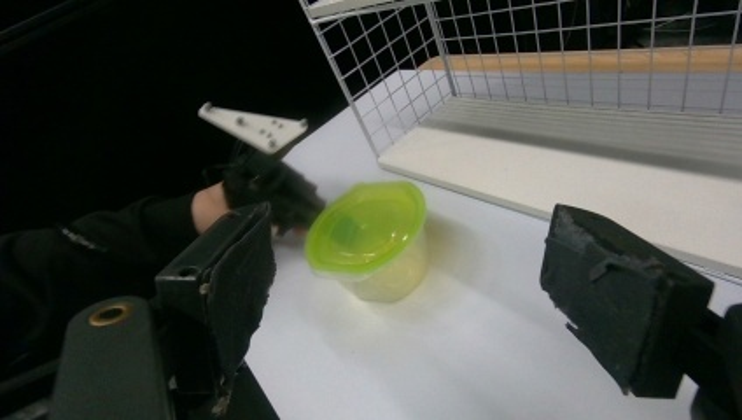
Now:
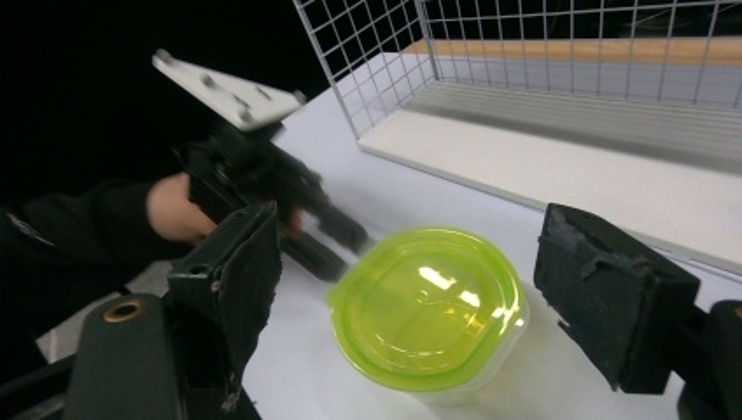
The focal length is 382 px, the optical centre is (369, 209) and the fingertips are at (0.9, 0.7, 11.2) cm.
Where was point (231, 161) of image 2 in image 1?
[260, 178]
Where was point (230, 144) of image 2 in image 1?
[258, 165]
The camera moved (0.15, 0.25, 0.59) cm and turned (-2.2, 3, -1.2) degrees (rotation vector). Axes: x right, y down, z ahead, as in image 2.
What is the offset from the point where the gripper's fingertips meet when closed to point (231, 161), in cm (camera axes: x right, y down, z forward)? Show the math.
Same point in image 1: (260, 178)
Lens distortion: small
With the camera's turn undone = (260, 178) rotated by (2.2, -3, 1.2) degrees = (238, 160)
Shift in x = 238 − 231 = 7 px, too small to triangulate
Depth ≈ 26.5 cm
Right of the camera = (x − centre x) × depth / focal length = (231 − 369) × 26.5 / 382 = -9.6 cm
Down from the camera = (y − centre y) × depth / focal length = (161 − 209) × 26.5 / 382 = -3.3 cm
From the fingertips = (right, down, depth) − fingertips = (-9.6, -3.3, 26.5) − (0.9, 0.7, 11.2) = (-10.5, -4.0, 15.3) cm
Between the fingers? no
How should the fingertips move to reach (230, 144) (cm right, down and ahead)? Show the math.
Same point in image 1: (258, 165)
Lens distortion: small
With the camera's turn undone = (258, 165) rotated by (2.2, -3, 1.2) degrees = (236, 147)
Shift in x = 236 − 230 = 6 px, too small to triangulate
Depth ≈ 25.6 cm
Right of the camera = (x − centre x) × depth / focal length = (230 − 369) × 25.6 / 382 = -9.3 cm
Down from the camera = (y − centre y) × depth / focal length = (144 − 209) × 25.6 / 382 = -4.4 cm
From the fingertips = (right, down, depth) − fingertips = (-9.3, -4.4, 25.6) − (0.9, 0.7, 11.2) = (-10.2, -5.1, 14.4) cm
Between the fingers? no
